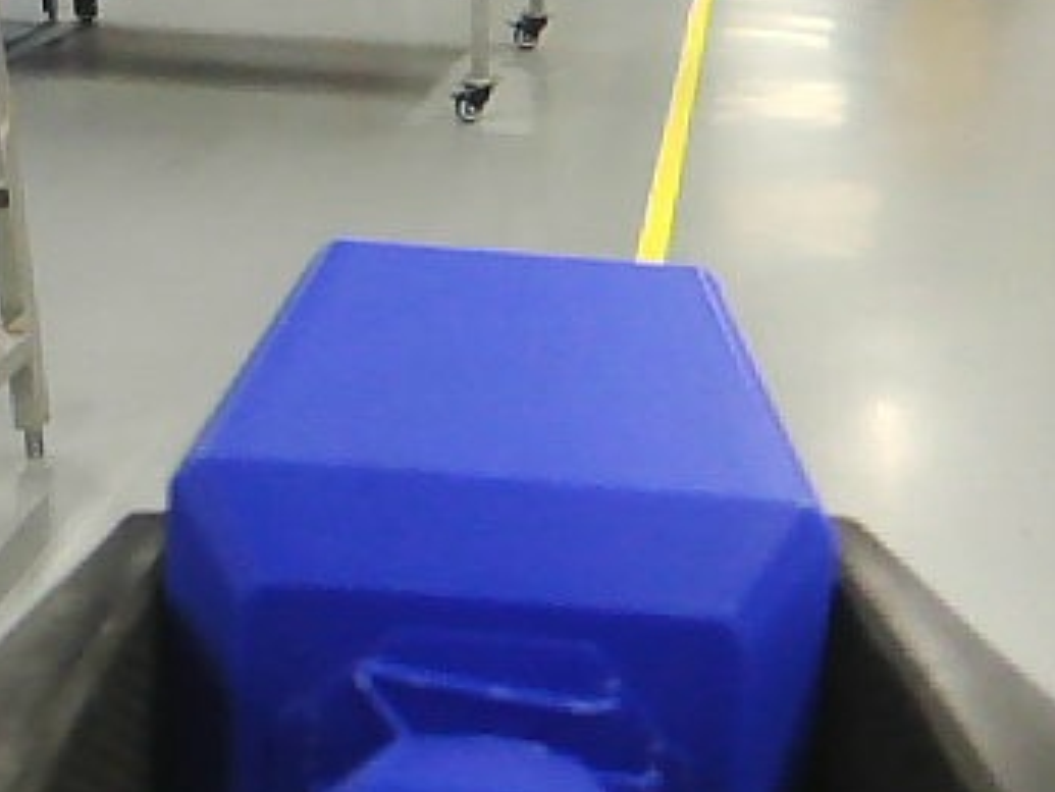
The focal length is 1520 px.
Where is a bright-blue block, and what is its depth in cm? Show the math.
Pixel: (499, 570)
Opposite edges: (168, 632), (825, 648)
Size in the image = sqrt((825 - 168)**2 + (648 - 632)**2) = 657 px
Real size ~ 4.4 cm
Depth = focal length * real size / size in the image = 1520 * 4.4 / 657 = 10.2 cm
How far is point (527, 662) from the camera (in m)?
0.094
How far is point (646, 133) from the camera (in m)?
3.595
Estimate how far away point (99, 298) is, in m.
2.687
